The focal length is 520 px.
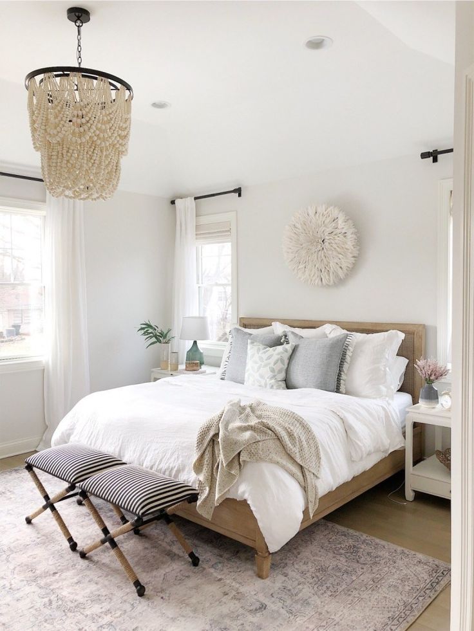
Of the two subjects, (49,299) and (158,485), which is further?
(49,299)

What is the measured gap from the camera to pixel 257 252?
5086 mm

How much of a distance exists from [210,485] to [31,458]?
3.89 feet

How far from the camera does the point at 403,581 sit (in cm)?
254

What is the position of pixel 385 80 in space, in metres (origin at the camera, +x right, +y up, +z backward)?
(1.00, 1.58, -3.50)

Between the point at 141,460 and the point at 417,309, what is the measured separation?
2336mm

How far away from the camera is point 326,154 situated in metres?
4.38

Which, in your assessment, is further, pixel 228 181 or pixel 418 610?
pixel 228 181

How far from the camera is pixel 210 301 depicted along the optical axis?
5660mm

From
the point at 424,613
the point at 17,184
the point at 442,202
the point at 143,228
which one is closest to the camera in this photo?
the point at 424,613

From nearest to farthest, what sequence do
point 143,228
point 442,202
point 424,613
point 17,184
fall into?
point 424,613 < point 442,202 < point 17,184 < point 143,228

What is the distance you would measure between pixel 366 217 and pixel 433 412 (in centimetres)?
169

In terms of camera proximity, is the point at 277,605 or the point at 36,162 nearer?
the point at 277,605

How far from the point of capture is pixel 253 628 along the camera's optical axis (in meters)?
2.21

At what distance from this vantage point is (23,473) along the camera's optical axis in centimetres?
412

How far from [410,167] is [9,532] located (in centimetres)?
373

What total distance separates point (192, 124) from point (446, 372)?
296cm

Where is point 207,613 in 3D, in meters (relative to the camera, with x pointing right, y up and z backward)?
(-0.13, -1.32, -2.31)

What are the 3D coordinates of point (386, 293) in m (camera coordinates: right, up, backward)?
(1.20, 0.17, -4.17)

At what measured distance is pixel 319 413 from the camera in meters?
3.14

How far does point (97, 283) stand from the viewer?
16.9 feet

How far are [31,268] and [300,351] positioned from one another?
2586mm

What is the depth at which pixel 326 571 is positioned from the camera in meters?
2.64
